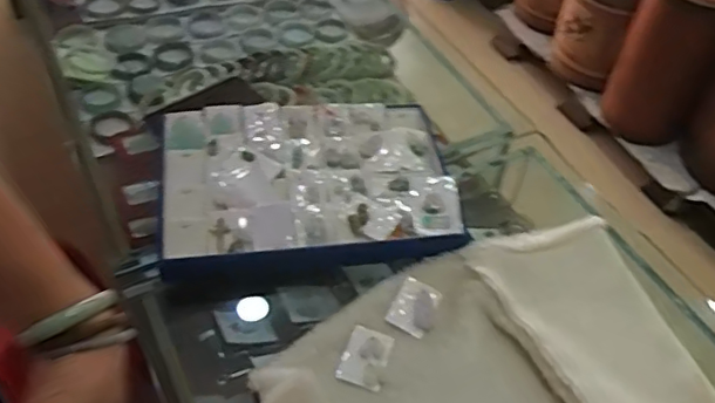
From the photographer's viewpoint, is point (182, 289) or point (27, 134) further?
point (27, 134)

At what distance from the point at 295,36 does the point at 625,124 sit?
1.31 meters

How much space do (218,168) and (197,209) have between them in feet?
0.22

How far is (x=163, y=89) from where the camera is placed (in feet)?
3.46

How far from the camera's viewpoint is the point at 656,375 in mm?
703

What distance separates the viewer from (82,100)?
107.0cm

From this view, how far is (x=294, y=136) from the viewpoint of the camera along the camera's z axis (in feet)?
2.89

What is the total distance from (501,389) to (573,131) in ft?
6.09

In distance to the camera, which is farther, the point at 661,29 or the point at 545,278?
the point at 661,29

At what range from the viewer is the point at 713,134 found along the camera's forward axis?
1959 millimetres

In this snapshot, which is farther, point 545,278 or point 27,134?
point 27,134

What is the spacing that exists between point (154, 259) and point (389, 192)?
0.946 feet

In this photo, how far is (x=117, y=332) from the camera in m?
0.47

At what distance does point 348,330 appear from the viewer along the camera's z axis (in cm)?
71.6

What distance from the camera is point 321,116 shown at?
90.2cm

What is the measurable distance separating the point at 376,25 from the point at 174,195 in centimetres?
106.7

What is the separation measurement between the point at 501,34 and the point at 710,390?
6.995ft

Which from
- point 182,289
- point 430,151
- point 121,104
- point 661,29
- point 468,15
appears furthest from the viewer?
point 468,15

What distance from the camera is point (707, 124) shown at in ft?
6.45

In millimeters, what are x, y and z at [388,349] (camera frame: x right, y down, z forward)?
(32, 154, 707)

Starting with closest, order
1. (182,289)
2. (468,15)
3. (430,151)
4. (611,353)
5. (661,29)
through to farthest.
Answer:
(611,353), (182,289), (430,151), (661,29), (468,15)

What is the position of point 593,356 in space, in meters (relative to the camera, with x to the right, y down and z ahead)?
(0.247, 0.162, 0.709)

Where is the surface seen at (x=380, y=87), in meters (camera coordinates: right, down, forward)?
(0.038, -0.189, 1.122)
